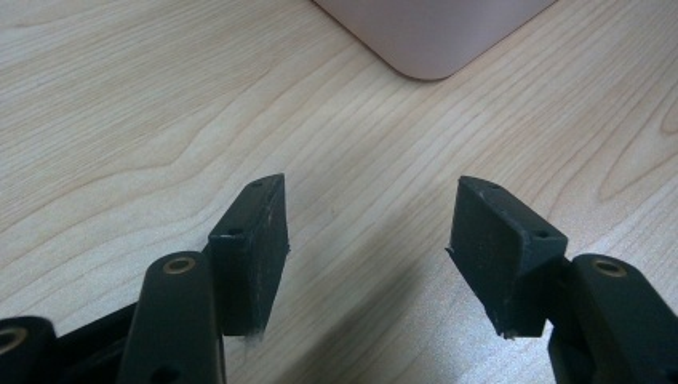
Q: What's the distance from my viewpoint to the worktop at pixel x=120, y=104 in inches? Number only.
A: 5.8
Q: Check which of the point at x=144, y=199 and the point at x=539, y=32 is farther from the camera.
A: point at x=539, y=32
Q: Report the depth value at the point at x=606, y=68. Report lengths in inches. Number only.
A: 6.6
Q: which is deeper the point at x=467, y=100 or the point at x=104, y=170
A: point at x=467, y=100
Q: From the camera's point of view, is the point at x=10, y=135 more than 10 inches away?
A: No.
